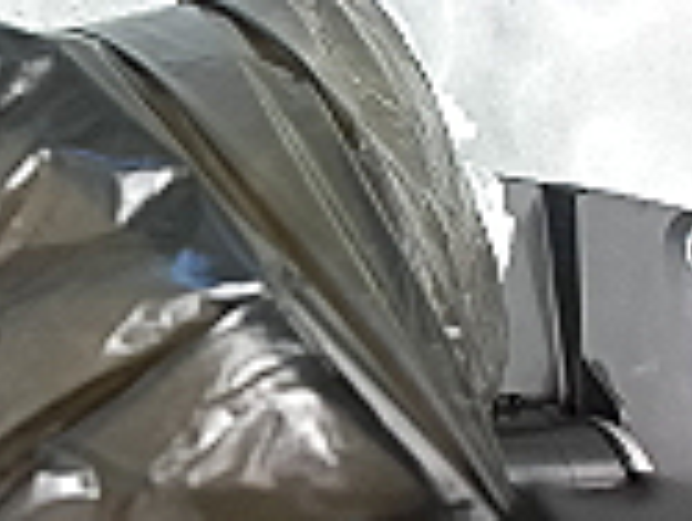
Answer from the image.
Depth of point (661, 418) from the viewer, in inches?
21.0in
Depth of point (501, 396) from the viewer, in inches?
20.0in
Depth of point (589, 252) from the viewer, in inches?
21.1in
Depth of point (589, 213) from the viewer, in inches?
21.5in
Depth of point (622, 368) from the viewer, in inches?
20.7in
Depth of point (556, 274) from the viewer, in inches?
21.4in
